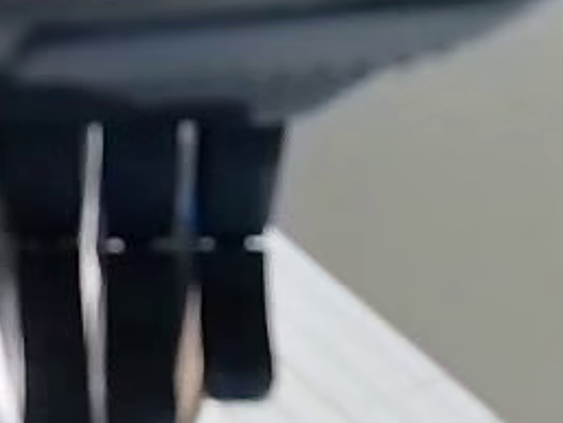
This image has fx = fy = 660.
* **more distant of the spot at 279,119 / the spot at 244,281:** spot at 244,281
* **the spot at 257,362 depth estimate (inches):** 5.1
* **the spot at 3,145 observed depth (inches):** 4.1
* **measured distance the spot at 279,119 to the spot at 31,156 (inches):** 1.6
